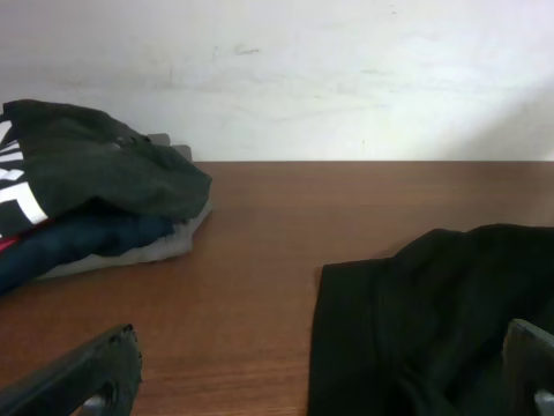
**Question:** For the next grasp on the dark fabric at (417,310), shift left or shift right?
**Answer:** Hmm, right.

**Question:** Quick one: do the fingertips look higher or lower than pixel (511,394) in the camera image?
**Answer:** The fingertips are higher in the camera image.

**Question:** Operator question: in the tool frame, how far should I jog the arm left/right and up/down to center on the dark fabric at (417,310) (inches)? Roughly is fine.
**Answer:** You'd move 3 inches to the right and 6 inches down.

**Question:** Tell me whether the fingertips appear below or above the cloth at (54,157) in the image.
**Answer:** In the image, the fingertips are below the cloth at (54,157).

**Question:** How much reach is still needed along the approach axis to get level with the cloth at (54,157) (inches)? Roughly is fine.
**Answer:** 10 inches along the approach axis.

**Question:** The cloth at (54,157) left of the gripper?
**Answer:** yes

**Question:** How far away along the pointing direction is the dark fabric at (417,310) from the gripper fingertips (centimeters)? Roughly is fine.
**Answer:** 20 centimeters.

